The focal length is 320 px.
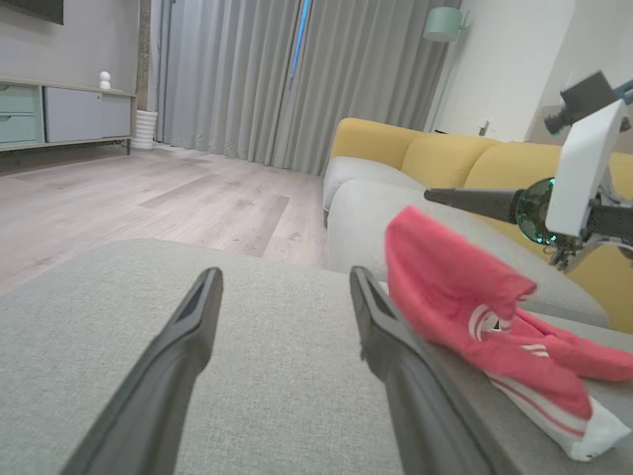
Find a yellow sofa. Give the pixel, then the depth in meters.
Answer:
(428, 149), 2.266 meters

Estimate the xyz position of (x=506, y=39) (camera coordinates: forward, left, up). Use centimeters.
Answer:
(223.1, -123.4, 129.0)

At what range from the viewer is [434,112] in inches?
131.06

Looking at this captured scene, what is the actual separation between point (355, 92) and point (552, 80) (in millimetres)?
2045

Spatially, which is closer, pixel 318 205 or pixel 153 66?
pixel 318 205

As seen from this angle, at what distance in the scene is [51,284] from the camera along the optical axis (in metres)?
0.308

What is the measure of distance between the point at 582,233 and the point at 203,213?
5.466ft

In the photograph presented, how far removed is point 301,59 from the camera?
336.3 cm

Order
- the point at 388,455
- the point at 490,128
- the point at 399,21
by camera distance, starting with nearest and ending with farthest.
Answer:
the point at 388,455 < the point at 490,128 < the point at 399,21

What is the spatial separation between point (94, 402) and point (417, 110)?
380.4 centimetres

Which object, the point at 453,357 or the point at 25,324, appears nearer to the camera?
the point at 25,324

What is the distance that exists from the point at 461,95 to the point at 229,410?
3.115 meters

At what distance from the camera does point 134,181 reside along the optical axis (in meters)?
1.965

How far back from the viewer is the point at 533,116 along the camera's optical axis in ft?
5.805

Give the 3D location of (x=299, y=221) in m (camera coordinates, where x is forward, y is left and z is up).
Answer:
(1.937, 0.107, 0.091)

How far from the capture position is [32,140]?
64.58 inches

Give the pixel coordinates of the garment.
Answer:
(455, 297)

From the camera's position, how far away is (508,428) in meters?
0.258

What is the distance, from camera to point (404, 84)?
11.281 feet
